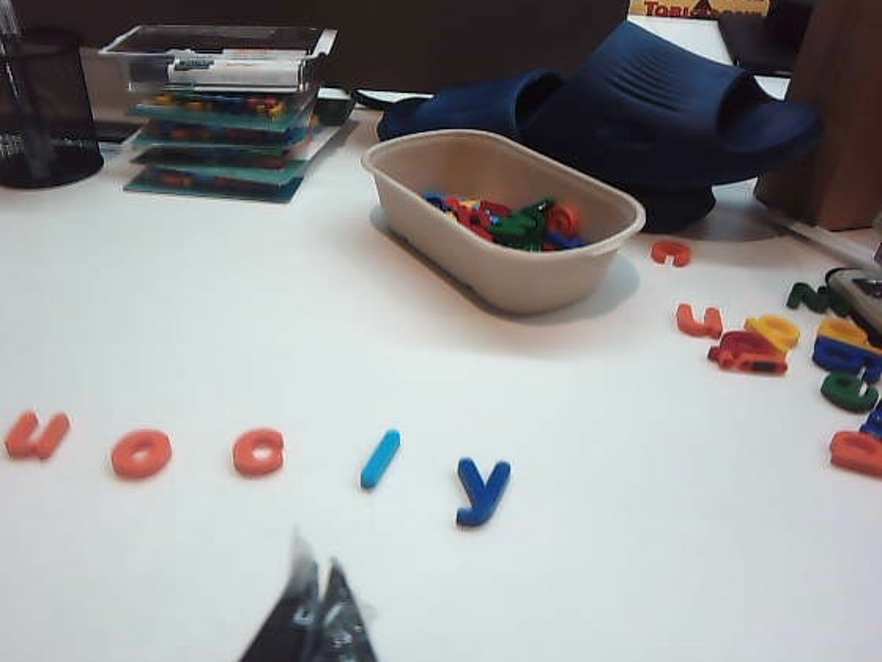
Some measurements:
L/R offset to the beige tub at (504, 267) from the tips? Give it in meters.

0.066 meters right

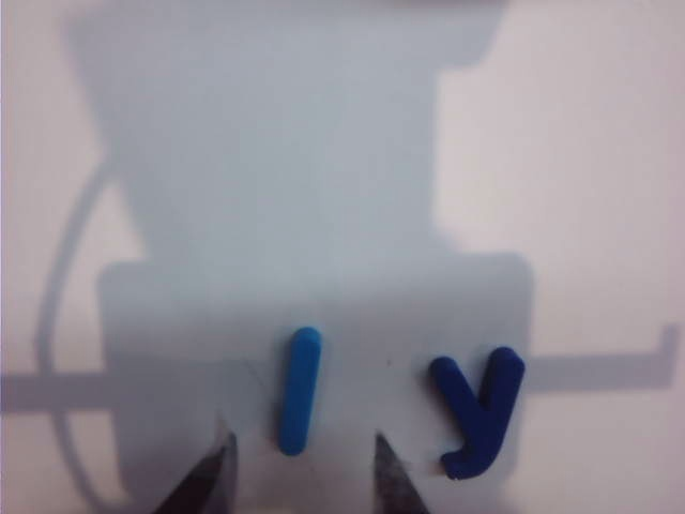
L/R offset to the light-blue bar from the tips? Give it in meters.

0.004 meters left

